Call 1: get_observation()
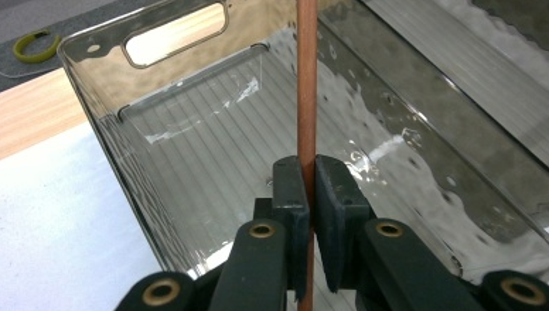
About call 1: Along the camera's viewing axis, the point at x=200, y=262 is 0.205 metres out.
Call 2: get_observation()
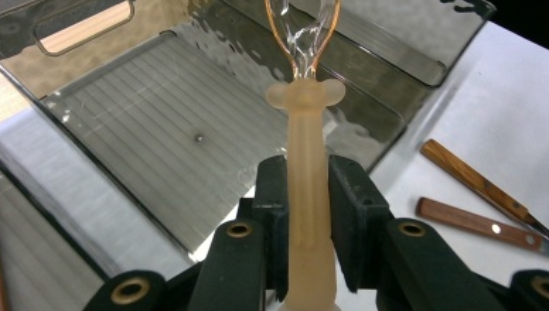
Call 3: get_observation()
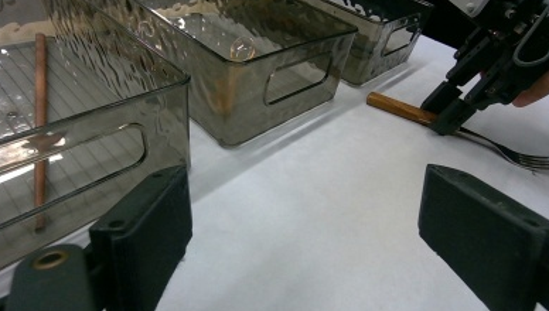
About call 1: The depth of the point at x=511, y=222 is 0.150 metres.
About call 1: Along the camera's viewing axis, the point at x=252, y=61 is 0.286 metres out.
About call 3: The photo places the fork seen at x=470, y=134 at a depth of 0.320 metres.
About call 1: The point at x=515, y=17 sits 0.268 metres from the camera.
